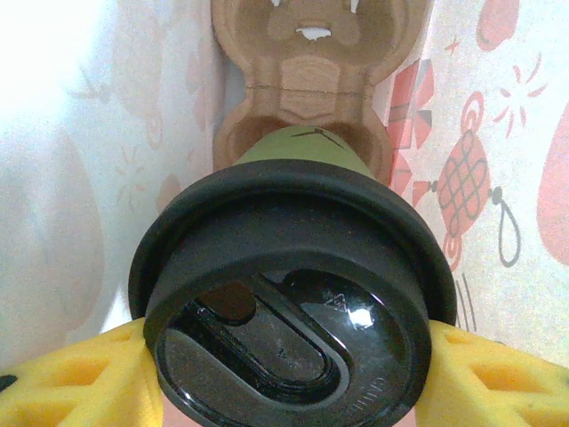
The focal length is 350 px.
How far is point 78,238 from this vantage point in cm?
8.8

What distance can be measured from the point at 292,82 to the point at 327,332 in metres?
0.15

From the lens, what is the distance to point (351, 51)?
19.2cm

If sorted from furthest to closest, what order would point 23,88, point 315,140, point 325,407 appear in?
1. point 315,140
2. point 325,407
3. point 23,88

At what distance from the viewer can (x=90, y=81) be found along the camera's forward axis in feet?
0.28

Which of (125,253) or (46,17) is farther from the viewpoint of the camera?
(125,253)

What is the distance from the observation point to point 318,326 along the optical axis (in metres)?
0.08

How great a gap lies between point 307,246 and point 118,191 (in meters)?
0.07

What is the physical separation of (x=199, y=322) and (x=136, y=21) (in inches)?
3.64

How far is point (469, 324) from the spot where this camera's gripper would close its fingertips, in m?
0.06

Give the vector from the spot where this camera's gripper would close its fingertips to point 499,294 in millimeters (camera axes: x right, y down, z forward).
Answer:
(62, -10, 7)

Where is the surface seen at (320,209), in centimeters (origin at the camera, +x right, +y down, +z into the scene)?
(0.8, -0.1, 7.8)

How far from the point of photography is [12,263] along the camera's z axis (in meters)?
0.07

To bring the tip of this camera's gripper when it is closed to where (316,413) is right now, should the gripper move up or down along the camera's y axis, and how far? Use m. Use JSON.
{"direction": "down", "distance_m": 0.018}

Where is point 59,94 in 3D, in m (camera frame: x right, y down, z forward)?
(-0.050, -0.026, 0.077)

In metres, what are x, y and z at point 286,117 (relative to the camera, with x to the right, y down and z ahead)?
(0.001, -0.055, 0.200)

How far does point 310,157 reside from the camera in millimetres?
114

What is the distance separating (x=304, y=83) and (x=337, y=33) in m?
0.04

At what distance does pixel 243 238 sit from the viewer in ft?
0.23

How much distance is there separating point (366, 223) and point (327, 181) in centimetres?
1.4

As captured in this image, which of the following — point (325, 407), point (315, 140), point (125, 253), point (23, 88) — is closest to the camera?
point (23, 88)

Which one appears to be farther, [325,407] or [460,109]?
[460,109]

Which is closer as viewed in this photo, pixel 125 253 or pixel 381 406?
pixel 381 406

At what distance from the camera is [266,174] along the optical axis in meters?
0.08

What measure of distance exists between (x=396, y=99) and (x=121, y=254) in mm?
170

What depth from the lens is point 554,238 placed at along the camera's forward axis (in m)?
0.08

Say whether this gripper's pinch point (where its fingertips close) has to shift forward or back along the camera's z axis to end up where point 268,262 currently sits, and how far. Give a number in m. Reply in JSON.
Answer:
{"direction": "back", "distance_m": 0.027}
